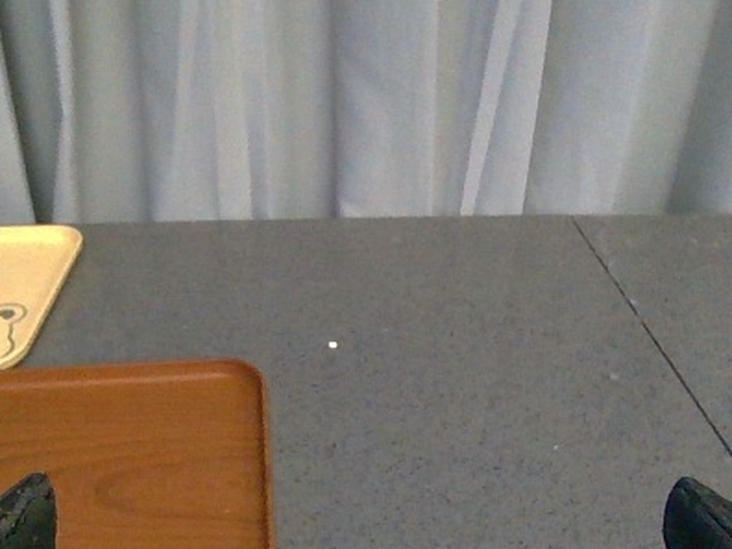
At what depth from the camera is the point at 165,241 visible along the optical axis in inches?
27.24

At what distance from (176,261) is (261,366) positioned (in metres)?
0.184

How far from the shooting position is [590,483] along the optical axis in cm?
43.3

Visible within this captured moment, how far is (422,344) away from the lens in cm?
55.0

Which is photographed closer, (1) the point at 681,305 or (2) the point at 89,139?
(1) the point at 681,305

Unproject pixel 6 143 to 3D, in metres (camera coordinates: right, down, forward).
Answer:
(-0.337, -0.124, 0.673)

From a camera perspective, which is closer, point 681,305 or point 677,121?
point 681,305

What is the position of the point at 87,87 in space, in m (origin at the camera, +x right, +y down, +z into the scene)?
(-0.254, -0.171, 0.665)

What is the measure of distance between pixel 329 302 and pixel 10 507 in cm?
51.8

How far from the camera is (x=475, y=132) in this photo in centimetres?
68.8

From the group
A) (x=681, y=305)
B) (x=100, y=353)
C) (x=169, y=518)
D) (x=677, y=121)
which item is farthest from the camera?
(x=677, y=121)

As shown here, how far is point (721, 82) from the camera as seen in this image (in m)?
0.728

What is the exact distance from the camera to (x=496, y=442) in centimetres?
45.9

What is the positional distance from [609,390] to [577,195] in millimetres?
277

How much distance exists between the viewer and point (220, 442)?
446mm

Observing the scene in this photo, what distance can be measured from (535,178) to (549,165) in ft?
0.059

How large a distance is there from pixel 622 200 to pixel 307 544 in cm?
52.2

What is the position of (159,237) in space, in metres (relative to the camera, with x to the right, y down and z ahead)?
(-0.199, -0.035, 0.699)

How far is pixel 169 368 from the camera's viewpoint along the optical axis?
498 mm

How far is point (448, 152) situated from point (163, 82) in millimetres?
265

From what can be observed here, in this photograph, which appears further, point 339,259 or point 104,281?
point 339,259

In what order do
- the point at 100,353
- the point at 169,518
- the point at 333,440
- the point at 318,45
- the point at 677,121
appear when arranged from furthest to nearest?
the point at 677,121 → the point at 318,45 → the point at 100,353 → the point at 333,440 → the point at 169,518

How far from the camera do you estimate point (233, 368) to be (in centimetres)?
50.2
